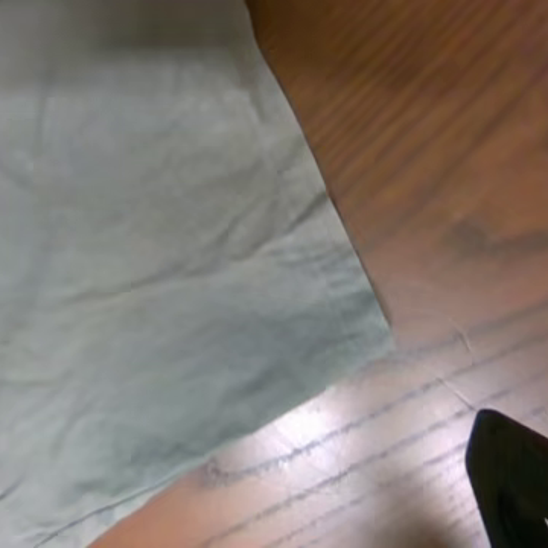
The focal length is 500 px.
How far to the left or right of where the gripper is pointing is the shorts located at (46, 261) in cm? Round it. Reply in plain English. Close to 9 cm to the left.
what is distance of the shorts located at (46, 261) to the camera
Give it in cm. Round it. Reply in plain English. It's 24 cm away.
